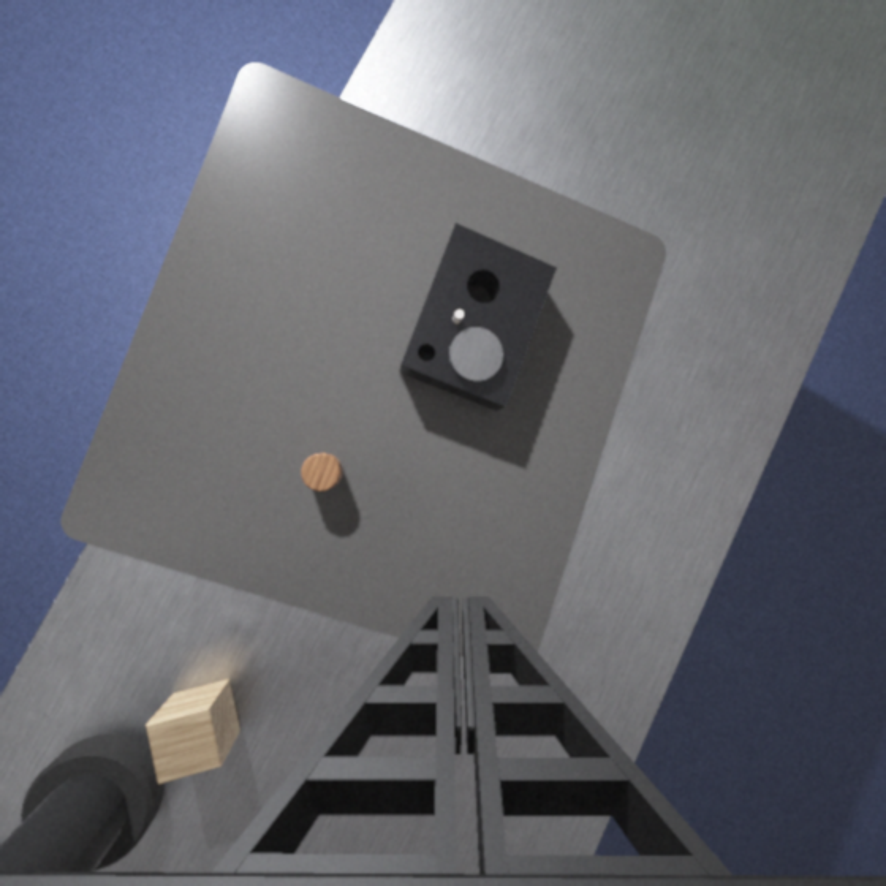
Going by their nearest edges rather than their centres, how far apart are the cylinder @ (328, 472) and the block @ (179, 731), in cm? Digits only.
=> 17.0
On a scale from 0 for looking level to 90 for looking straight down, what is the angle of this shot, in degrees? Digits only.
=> 83
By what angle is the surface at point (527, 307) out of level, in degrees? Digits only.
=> 0
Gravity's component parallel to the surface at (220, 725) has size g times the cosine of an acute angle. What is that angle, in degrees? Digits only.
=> 1
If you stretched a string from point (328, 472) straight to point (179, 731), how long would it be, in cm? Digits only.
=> 21.0
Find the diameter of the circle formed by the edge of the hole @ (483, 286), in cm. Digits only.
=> 2.8
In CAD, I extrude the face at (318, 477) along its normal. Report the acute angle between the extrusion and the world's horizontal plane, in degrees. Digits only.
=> 90
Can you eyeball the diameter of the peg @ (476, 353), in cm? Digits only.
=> 4.2
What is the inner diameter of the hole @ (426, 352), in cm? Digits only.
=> 1.4
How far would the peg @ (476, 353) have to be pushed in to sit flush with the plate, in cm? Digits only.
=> 0.7
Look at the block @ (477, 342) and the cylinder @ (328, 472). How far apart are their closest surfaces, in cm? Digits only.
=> 9.1
